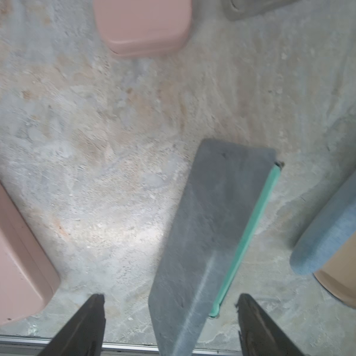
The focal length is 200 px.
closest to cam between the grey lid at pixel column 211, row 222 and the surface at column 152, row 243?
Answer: the grey lid at pixel column 211, row 222
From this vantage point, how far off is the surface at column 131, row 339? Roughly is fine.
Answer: roughly 0.24 metres
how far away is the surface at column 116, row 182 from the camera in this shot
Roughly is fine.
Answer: roughly 0.20 metres
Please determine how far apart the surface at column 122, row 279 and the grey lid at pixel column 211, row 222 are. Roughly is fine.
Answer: roughly 0.14 metres
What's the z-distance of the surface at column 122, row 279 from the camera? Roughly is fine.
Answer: roughly 0.22 metres
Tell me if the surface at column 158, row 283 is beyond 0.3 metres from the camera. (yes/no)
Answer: no
